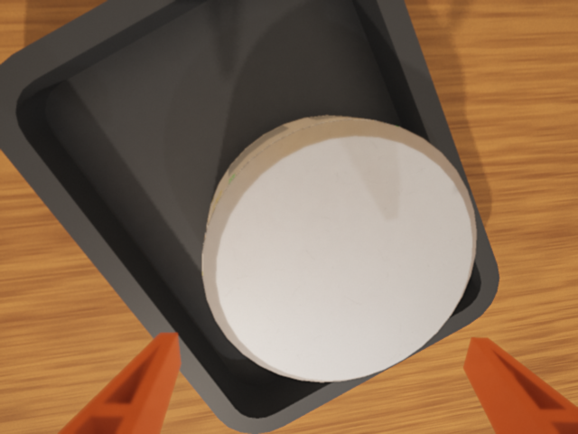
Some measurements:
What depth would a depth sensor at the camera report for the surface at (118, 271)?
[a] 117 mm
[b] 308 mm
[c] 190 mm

[a] 117 mm

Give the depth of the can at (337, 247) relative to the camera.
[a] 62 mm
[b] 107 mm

[b] 107 mm

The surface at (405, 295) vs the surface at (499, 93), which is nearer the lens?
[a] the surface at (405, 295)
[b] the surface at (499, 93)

[a] the surface at (405, 295)

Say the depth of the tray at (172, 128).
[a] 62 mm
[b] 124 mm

[b] 124 mm

